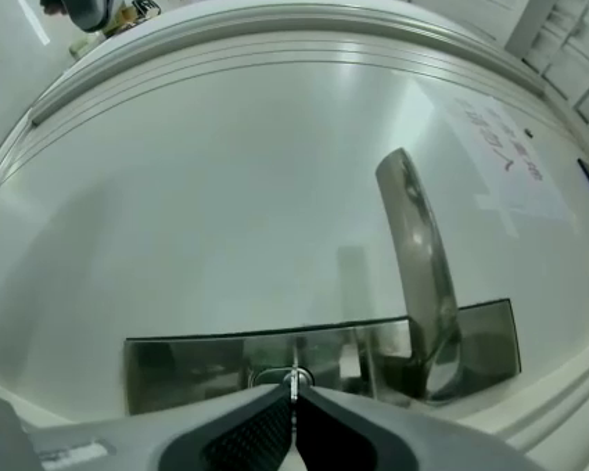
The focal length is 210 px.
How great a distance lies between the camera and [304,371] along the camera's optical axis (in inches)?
4.62

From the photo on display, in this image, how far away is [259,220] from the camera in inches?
6.89

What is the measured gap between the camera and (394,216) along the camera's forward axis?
0.341 feet

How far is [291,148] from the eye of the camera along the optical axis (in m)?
0.22

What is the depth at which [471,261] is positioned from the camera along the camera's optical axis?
15.5cm

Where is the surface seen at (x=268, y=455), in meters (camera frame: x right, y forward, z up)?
(-0.012, 0.058, -0.090)

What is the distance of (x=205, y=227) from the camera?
17.4cm

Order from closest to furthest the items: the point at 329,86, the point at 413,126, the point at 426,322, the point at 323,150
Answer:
the point at 426,322 → the point at 323,150 → the point at 413,126 → the point at 329,86

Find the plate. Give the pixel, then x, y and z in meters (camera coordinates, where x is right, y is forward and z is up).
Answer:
(197, 365), at (-0.068, 0.119, -0.087)

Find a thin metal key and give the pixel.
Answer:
[295, 385]

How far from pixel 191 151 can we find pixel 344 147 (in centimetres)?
16.6

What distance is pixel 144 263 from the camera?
0.523ft

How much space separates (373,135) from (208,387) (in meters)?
0.29

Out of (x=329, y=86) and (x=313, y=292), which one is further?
(x=329, y=86)

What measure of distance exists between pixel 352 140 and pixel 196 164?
16.8 cm

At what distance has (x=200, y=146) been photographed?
0.23 metres

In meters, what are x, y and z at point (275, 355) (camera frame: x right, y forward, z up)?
(-0.013, 0.122, -0.078)

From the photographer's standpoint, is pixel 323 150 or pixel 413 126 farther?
pixel 413 126

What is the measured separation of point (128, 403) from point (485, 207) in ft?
1.26
